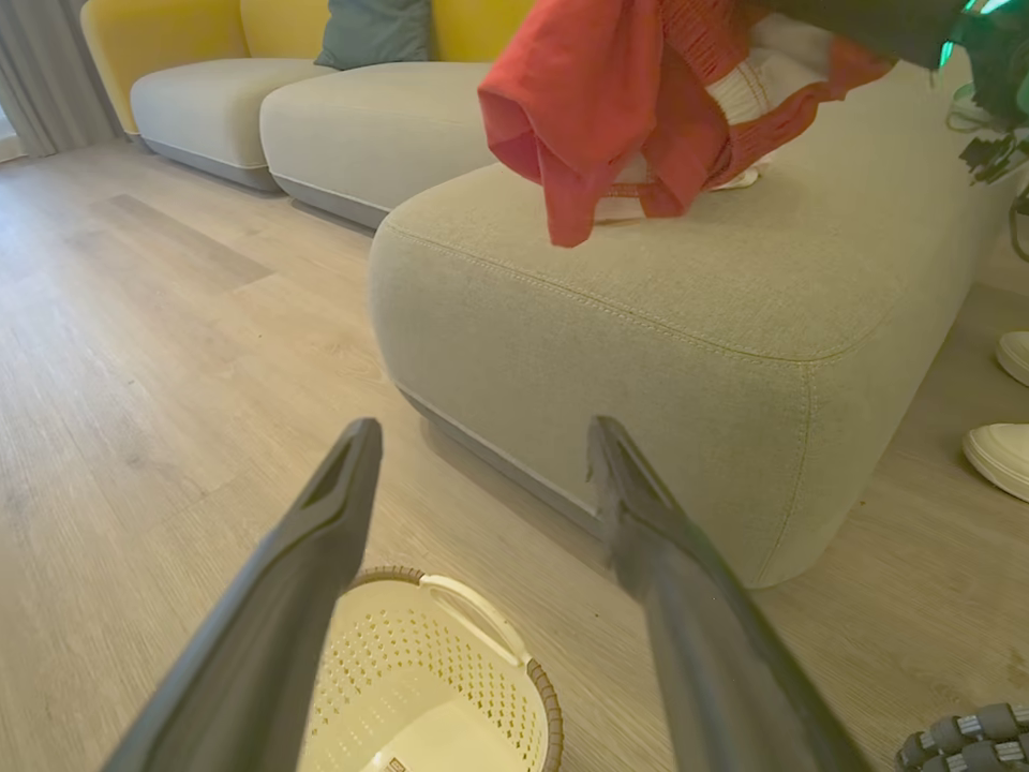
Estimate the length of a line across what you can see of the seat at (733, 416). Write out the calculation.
Physical span ≈ 32.9 cm
Opposite edges: (685, 216), (775, 585)
Apparent span = √((775 - 685)² + (585 - 216)²) = 380 px
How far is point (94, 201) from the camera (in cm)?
199.5
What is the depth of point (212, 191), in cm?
195.4
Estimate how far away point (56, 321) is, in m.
1.212
